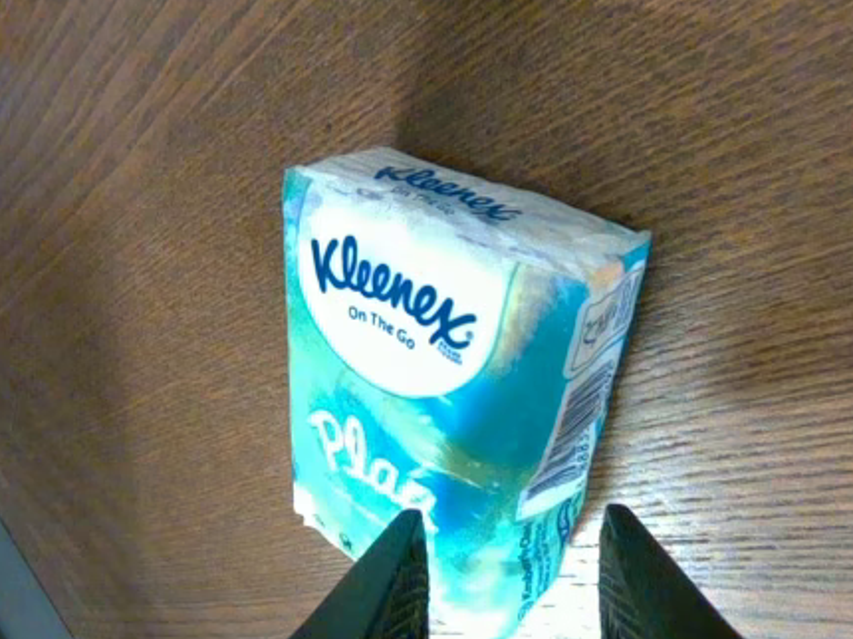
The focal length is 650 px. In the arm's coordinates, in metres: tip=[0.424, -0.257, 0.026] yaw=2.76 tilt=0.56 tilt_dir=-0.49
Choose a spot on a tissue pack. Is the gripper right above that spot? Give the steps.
Tissue pack: at (463, 284)
Going straight down, the gripper lands at: (526, 524)
Gap right in the image: about -0.007 m
Gap up in the image: about 0.039 m
Image right, in the arm's axes = (cos(yaw), sin(yaw)) = (cos(2.76), sin(2.76)) = (-0.928, 0.372)
Image up, in the arm's axes = (-sin(yaw), cos(yaw)) = (-0.372, -0.928)
Move = gap right * image right + gap up * image up = -0.007 * (-0.928, 0.372) + 0.039 * (-0.372, -0.928) = (-0.008, -0.039) m
New position = tip + move = (0.424, -0.257) + (-0.008, -0.039) = (0.416, -0.296) m
Distance to move = sqrt((-0.008)^2 + (-0.039)^2) = 0.040 m
Lined up (within 0.02 m)? 0.040 >= 0.02, so no
